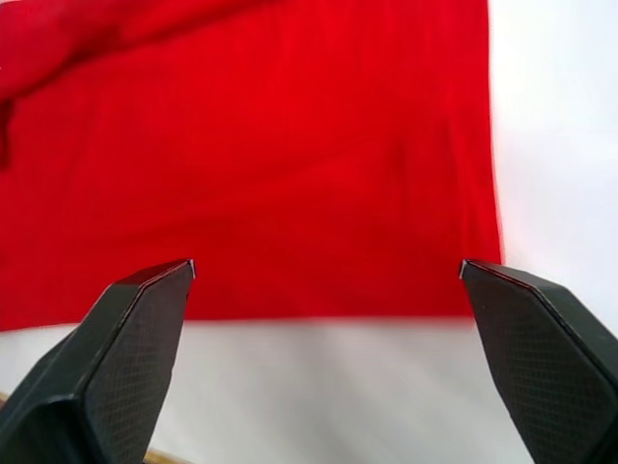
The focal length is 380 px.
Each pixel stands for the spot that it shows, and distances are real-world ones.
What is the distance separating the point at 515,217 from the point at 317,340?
0.09 metres

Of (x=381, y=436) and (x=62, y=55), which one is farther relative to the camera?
(x=62, y=55)

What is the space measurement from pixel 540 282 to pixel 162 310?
7.8 cm

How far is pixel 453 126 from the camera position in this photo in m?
0.14

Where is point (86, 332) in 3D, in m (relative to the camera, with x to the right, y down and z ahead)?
(-0.037, 0.017, 0.062)

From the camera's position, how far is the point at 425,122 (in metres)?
0.14

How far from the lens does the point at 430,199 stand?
0.452ft

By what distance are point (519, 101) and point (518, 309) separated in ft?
0.28

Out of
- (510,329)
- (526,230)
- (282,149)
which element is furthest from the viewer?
(282,149)

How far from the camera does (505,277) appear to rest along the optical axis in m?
0.08

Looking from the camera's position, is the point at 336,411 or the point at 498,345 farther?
the point at 336,411

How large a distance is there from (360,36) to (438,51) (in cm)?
3.4

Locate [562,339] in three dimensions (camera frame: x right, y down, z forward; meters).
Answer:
(0.043, 0.019, 0.063)

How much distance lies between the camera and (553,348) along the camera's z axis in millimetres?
65

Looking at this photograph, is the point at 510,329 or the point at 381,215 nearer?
the point at 510,329

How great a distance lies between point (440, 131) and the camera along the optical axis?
0.14 meters

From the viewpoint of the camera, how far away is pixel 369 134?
152 millimetres

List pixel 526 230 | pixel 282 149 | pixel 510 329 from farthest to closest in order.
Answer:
1. pixel 282 149
2. pixel 526 230
3. pixel 510 329

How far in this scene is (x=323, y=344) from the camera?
0.513ft

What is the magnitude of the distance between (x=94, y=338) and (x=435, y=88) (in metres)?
0.14

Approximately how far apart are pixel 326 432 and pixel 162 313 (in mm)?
107

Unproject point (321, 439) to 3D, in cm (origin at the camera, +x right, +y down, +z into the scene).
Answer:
(0.5, 8.7, 15.6)

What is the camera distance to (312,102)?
0.542 feet
